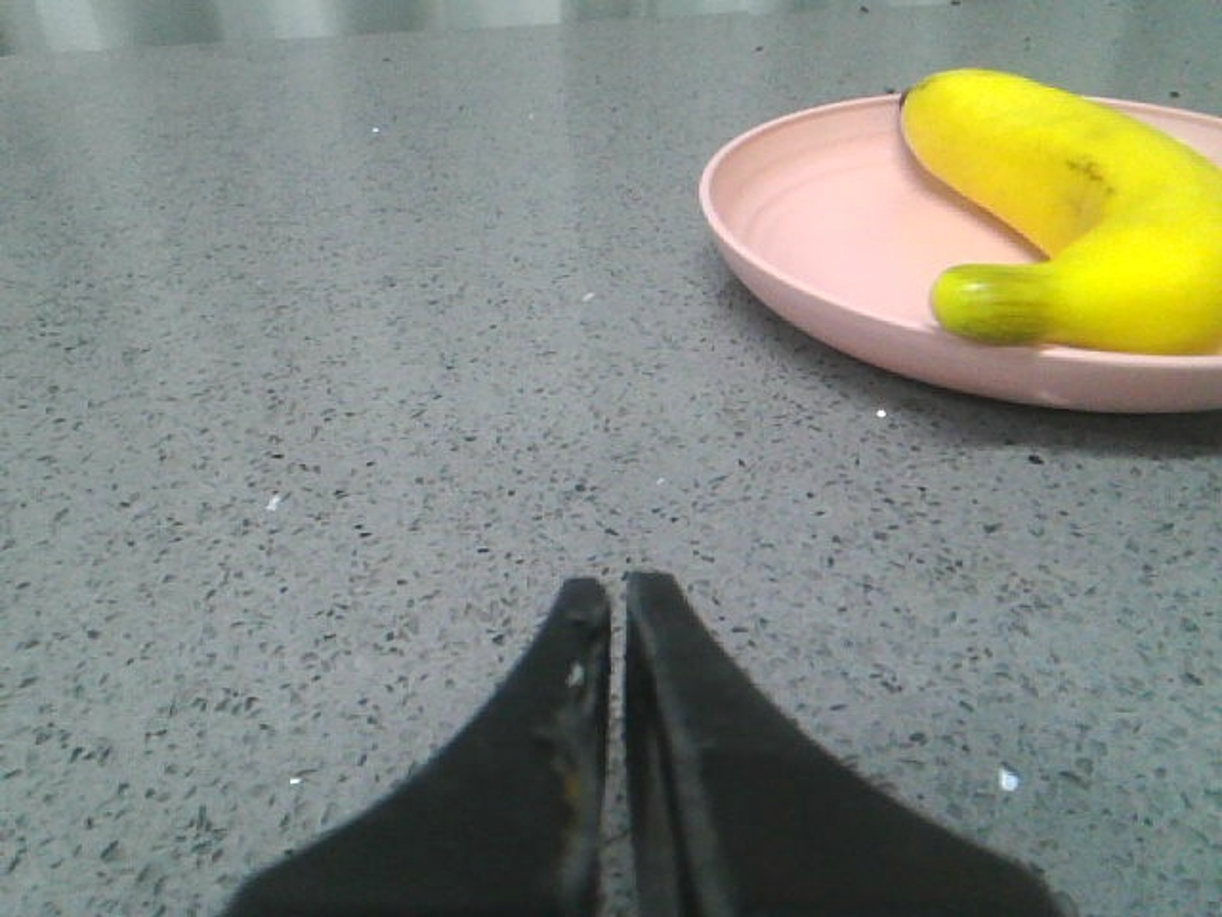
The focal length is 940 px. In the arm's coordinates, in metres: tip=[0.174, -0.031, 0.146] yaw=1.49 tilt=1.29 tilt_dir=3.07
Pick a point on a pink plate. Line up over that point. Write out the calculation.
Pink plate: at (829, 220)
Going straight down, the gripper lands at: (599, 864)
Gap right in the image ≈ 0.076 m
Gap up in the image ≈ 0.227 m
Image right, in the arm's axes = (cos(yaw), sin(yaw)) = (cos(1.49), sin(1.49)) = (0.081, 0.997)
Image up, in the arm's axes = (-sin(yaw), cos(yaw)) = (-0.997, 0.081)
Move = gap right × image right + gap up × image up = 0.076 × (0.081, 0.997) + 0.227 × (-0.997, 0.081) = (-0.220, 0.094) m
New position = tip + move = (0.174, -0.031) + (-0.220, 0.094) = (-0.046, 0.063) m
Distance to move = √((-0.220)² + 0.094²) = 0.239 m
Lined up before the move (within 0.02 m)? 0.239 ≥ 0.02, so no
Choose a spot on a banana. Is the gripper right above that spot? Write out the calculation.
Banana: at (1104, 191)
Going straight down, the gripper lands at: (599, 864)
Gap right in the image ≈ 0.127 m
Gap up in the image ≈ 0.158 m
Image right, in the arm's axes = (cos(yaw), sin(yaw)) = (cos(1.49), sin(1.49)) = (0.081, 0.997)
Image up, in the arm's axes = (-sin(yaw), cos(yaw)) = (-0.997, 0.081)
Move = gap right × image right + gap up × image up = 0.127 × (0.081, 0.997) + 0.158 × (-0.997, 0.081) = (-0.147, 0.139) m
New position = tip + move = (0.174, -0.031) + (-0.147, 0.139) = (0.027, 0.108) m
Distance to move = √((-0.147)² + 0.139²) = 0.202 m
Lined up (within 0.02 m)? 0.202 ≥ 0.02, so no
